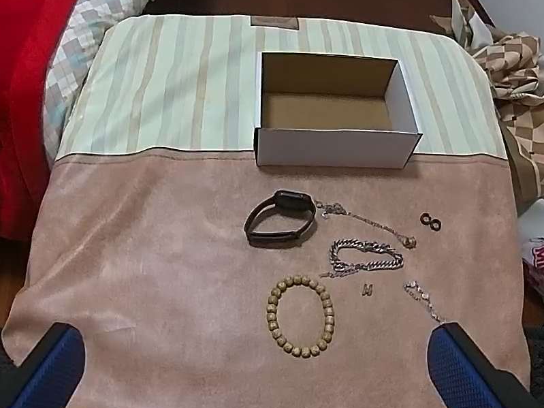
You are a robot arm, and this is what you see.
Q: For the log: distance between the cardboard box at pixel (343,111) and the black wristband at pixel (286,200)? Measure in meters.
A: 0.167 m
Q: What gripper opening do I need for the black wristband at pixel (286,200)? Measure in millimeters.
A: 75 mm
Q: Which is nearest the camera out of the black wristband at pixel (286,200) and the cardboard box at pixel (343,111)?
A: the black wristband
